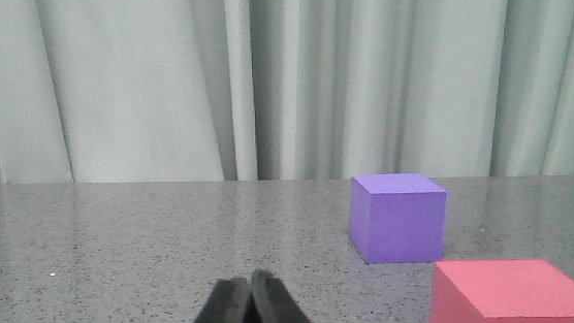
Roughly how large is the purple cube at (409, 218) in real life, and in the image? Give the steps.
True size ≈ 7.9 cm
Edge pixels: (350, 218), (444, 218)
Size in the image = 444 − 350 = 94 px
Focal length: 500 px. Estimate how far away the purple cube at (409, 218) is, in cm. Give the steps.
Depth = focal length × true size ÷ size in the image = 500 × 7.9 ÷ 94 = 42.0 cm
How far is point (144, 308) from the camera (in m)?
0.348
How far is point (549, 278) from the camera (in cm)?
25.3
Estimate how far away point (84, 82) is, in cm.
63.7
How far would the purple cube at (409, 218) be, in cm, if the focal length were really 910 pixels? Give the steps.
Depth = focal length × true size ÷ size in the image = 910 × 7.9 ÷ 94 = 76.5 cm
